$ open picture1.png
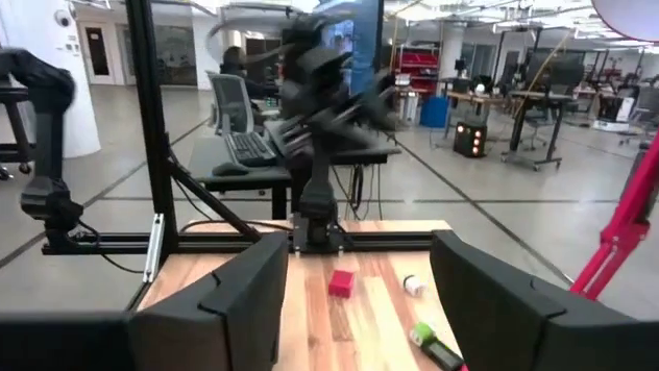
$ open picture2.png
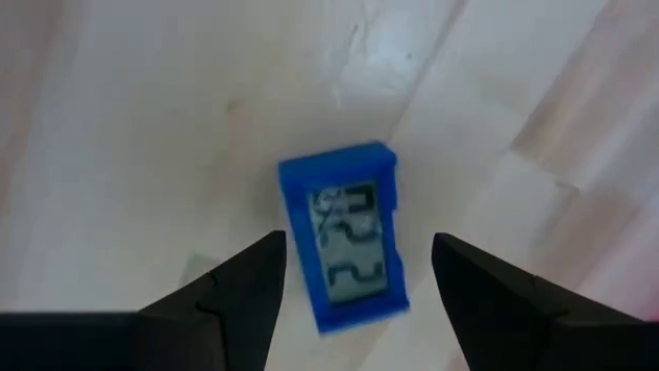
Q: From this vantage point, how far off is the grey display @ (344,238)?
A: ~0.3 feet
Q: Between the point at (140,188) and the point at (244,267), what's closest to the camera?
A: The point at (244,267)
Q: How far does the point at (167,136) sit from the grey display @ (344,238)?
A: ~0.2 feet
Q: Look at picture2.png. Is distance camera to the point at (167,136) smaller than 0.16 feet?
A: No
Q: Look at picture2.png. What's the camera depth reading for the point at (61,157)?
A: ~0.3 feet
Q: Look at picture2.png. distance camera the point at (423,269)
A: ~0.4 feet
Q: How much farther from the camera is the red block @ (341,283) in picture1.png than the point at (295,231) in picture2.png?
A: 2.0 feet
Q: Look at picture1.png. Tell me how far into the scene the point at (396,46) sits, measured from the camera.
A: ~20.1 feet
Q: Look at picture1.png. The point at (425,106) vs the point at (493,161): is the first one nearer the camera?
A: No
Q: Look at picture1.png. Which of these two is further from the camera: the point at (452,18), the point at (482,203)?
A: The point at (452,18)
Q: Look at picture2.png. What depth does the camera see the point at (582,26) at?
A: ~0.3 feet
